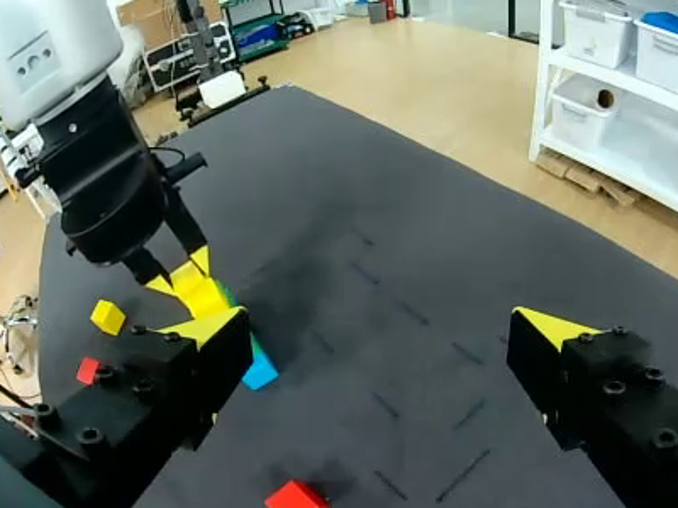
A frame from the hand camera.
**Work out which of point x=638, y=204 and point x=141, y=21 is closer to the camera.
A: point x=638, y=204
B: point x=141, y=21**
A: point x=638, y=204

**Tell me the distance between the camera and point x=448, y=44.
A: 555cm
B: 1149cm
C: 268cm**
C: 268cm

**How much extra depth does point x=302, y=58 have over point x=612, y=182?
A: 189cm
B: 132cm**
A: 189cm

**Is the distance from the camera to point x=556, y=58 smaller than the distance from the camera to point x=566, y=297?
A: Yes
B: No**
B: No

